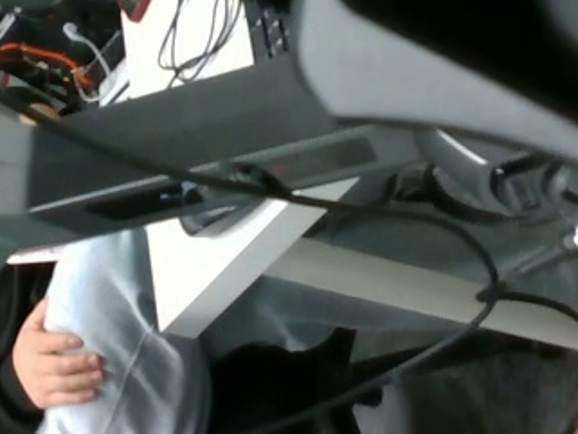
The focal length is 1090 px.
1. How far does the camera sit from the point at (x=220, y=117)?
16 in
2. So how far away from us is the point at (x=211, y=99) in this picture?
16 in
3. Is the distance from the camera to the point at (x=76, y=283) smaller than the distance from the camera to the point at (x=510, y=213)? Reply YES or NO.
NO
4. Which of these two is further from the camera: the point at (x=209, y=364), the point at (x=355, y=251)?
the point at (x=209, y=364)
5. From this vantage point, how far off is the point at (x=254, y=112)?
16 in
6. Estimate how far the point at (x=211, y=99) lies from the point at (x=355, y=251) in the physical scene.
21 in
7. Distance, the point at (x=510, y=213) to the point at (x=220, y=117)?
4 in
